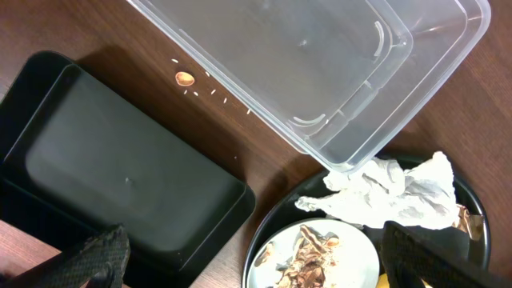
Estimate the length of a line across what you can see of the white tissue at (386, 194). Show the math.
Real span ≈ 21.1 cm
Opposite edges: (295, 203), (454, 189)
Span in pixels = sqrt((454 - 295)^2 + (203 - 189)^2) = 160 px
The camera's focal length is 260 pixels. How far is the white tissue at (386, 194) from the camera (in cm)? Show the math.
Depth = focal length * real span / span in pixels = 260 * 21.1 / 160 = 34.3 cm
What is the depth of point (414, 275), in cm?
8.1
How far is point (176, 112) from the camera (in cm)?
30.6
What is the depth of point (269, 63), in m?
0.30
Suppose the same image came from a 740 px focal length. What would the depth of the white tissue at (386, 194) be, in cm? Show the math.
Depth = focal length * real span / span in pixels = 740 * 21.1 / 160 = 97.6 cm
